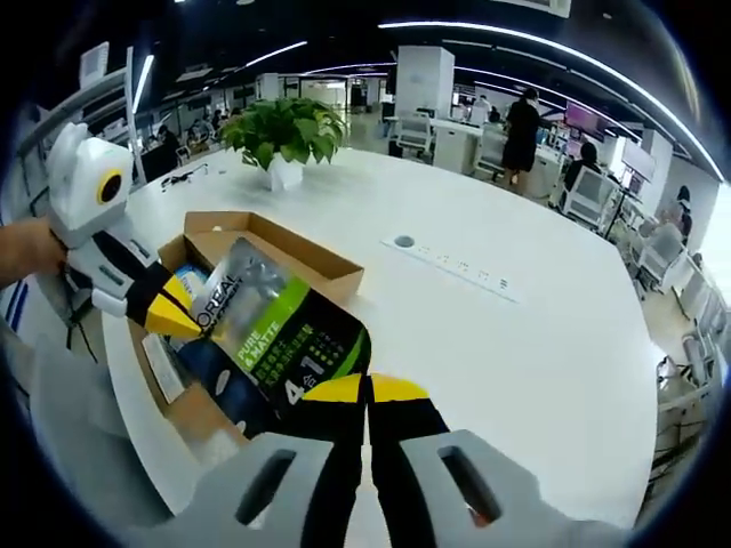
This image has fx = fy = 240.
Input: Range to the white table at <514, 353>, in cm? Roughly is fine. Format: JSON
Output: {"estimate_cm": 28}
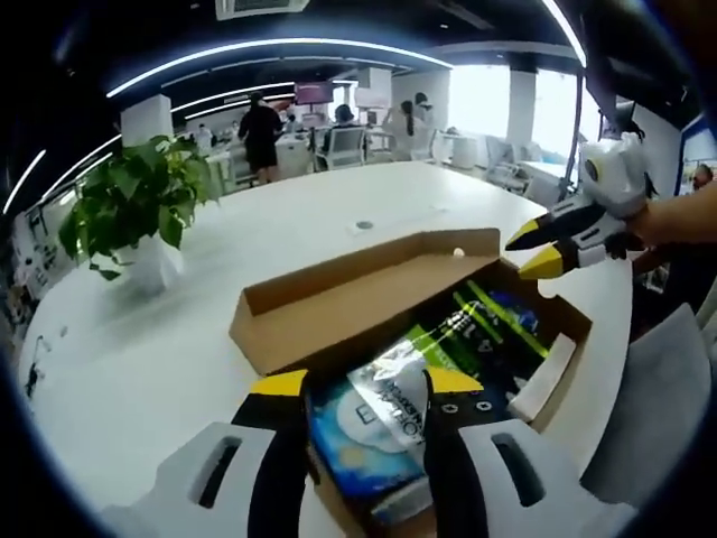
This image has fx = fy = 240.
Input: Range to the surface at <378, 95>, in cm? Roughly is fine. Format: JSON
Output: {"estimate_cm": 308}
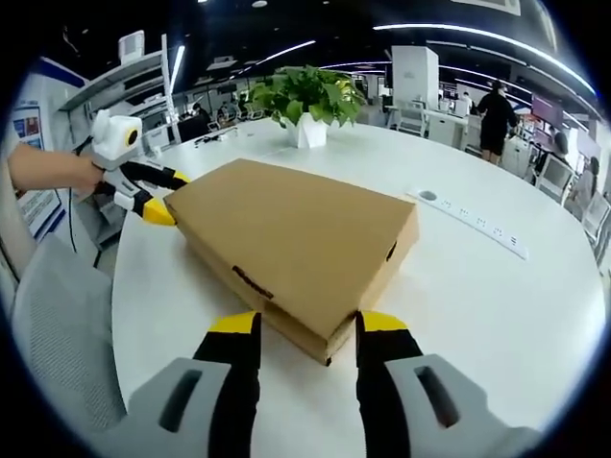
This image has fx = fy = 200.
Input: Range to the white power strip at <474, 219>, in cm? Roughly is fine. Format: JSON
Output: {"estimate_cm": 29}
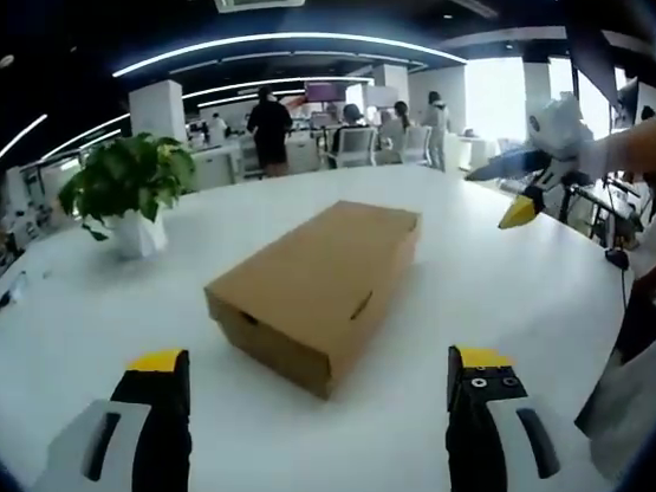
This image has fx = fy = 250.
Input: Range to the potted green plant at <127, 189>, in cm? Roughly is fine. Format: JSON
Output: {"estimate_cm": 38}
